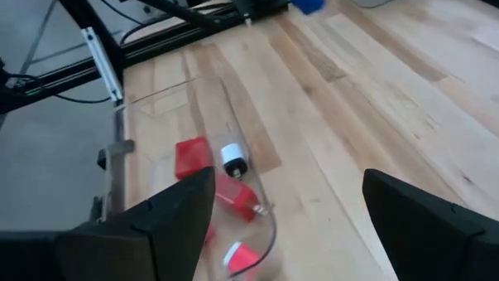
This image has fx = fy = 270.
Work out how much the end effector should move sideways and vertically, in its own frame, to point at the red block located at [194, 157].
left by 4.3 in, then down by 4.2 in
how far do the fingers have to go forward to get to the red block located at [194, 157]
about 9.5 in
